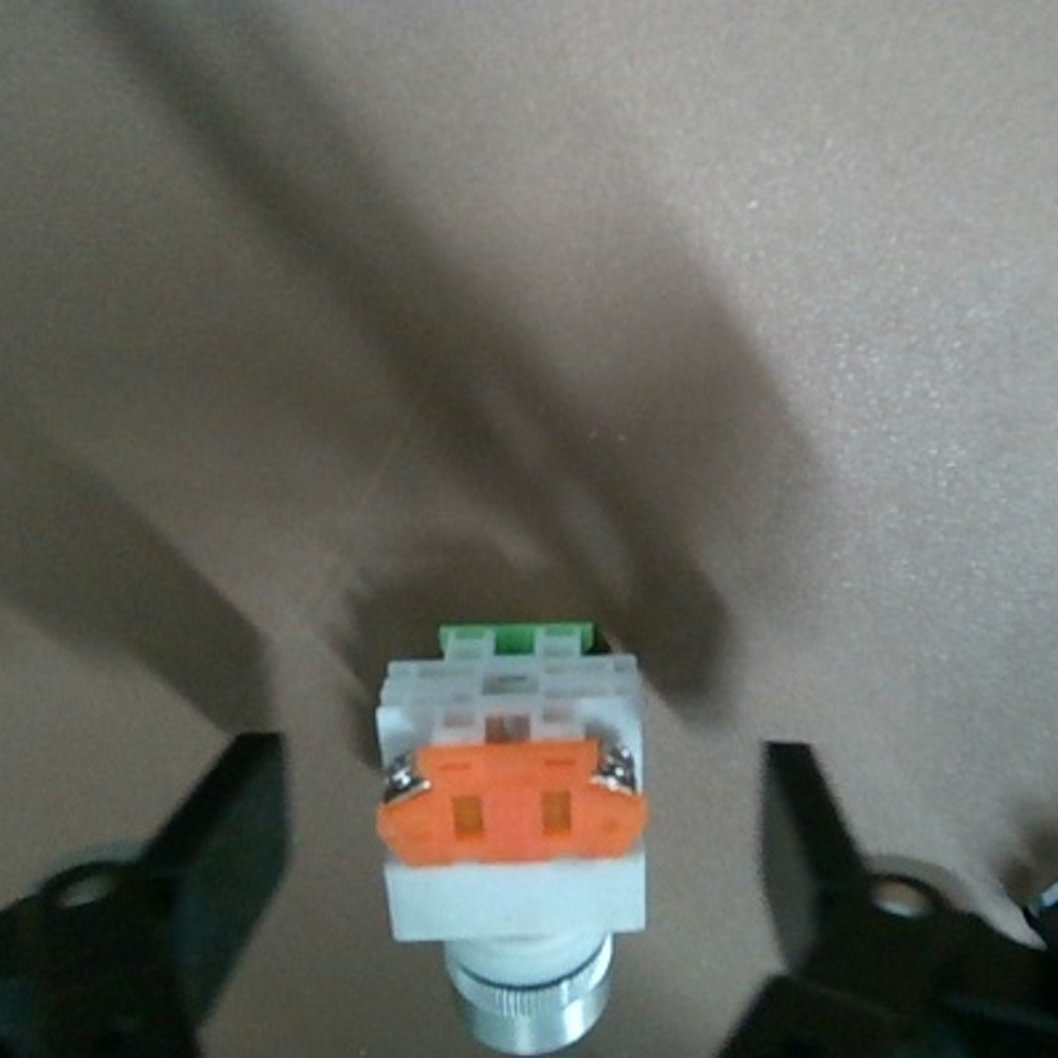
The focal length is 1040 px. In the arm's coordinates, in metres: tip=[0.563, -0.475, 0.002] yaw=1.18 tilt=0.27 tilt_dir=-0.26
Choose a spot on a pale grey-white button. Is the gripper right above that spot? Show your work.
Pale grey-white button: at (513, 819)
Spot straight below the gripper: (524, 820)
Error right in the picture: about 0.000 m
Error up in the picture: about 0.018 m
Picture right, in the arm's axes = (cos(yaw), sin(yaw)) = (cos(1.18), sin(1.18)) = (0.381, 0.925)
Picture up, in the arm's axes = (-sin(yaw), cos(yaw)) = (-0.925, 0.381)
Move = error right * picture right + error up * picture up = 0.000 * (0.381, 0.925) + 0.018 * (-0.925, 0.381) = (-0.017, 0.007) m
Goal = tip + move = (0.563, -0.475) + (-0.017, 0.007) = (0.546, -0.468) m
Distance to move = sqrt((-0.017)^2 + 0.007^2) = 0.018 m
Lined up (within 0.02 m)? 0.018 < 0.02, so yes
